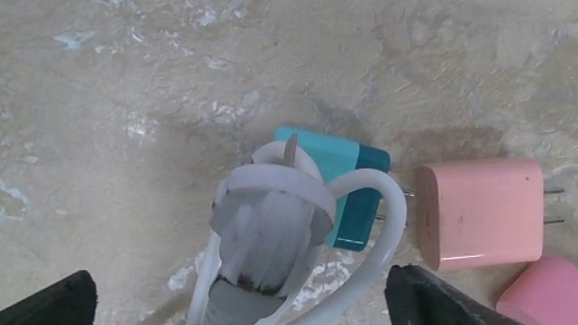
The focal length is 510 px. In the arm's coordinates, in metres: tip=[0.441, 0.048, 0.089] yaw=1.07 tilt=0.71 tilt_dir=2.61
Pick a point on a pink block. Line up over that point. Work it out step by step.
Pink block: pixel (555, 299)
Going straight down, the gripper lands at: (250, 274)
Offset right in the picture ≈ 0.121 m
Offset up in the picture ≈ -0.025 m
Picture right, in the arm's axes = (cos(yaw), sin(yaw)) = (cos(1.07), sin(1.07)) = (0.480, 0.877)
Picture up, in the arm's axes = (-sin(yaw), cos(yaw)) = (-0.877, 0.480)
Move = offset right × picture right + offset up × picture up = 0.121 × (0.480, 0.877) + (-0.025) × (-0.877, 0.480) = (0.080, 0.094) m
Goal = tip + move = (0.441, 0.048) + (0.080, 0.094) = (0.521, 0.142) m
Distance to move = √(0.080² + 0.094²) = 0.123 m
Already lined up (within 0.02 m)? 0.123 ≥ 0.02, so no
